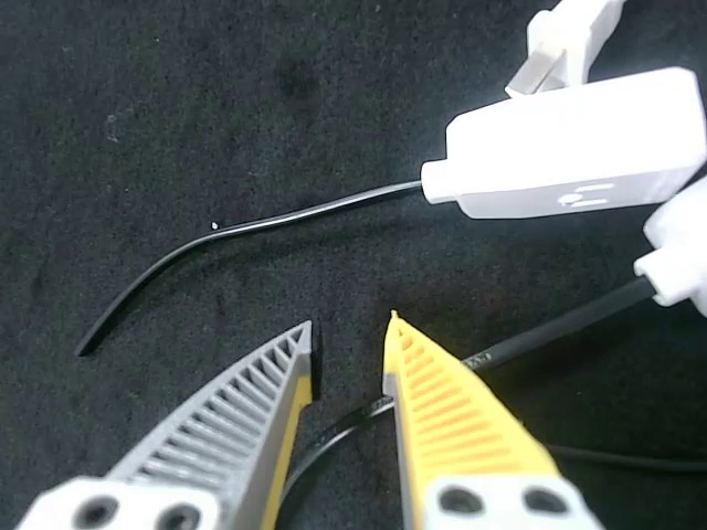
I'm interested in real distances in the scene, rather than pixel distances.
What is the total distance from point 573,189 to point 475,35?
5.7cm

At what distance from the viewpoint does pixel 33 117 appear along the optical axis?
184 millimetres

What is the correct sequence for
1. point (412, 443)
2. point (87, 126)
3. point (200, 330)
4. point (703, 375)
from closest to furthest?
point (412, 443), point (703, 375), point (200, 330), point (87, 126)

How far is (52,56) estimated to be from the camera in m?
0.18

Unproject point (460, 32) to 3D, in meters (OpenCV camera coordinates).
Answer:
(0.033, -0.063, 0.141)

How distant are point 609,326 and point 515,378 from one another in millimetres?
26

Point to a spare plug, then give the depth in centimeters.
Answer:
(563, 44), 11.6 centimeters

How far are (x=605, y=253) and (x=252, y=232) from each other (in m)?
0.10

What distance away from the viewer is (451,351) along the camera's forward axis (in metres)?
0.13

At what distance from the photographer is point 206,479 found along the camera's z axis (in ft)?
0.26

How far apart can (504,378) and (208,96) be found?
4.85 inches

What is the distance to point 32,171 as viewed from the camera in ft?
0.59

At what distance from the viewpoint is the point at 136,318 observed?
163mm

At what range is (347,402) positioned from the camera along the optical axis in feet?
0.46

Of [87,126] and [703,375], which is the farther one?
[87,126]

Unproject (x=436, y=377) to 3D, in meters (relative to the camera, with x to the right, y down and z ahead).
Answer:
(0.020, 0.025, 0.105)

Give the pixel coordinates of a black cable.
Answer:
[337, 431]

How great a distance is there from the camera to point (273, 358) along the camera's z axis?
114mm

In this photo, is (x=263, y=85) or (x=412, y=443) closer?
(x=412, y=443)
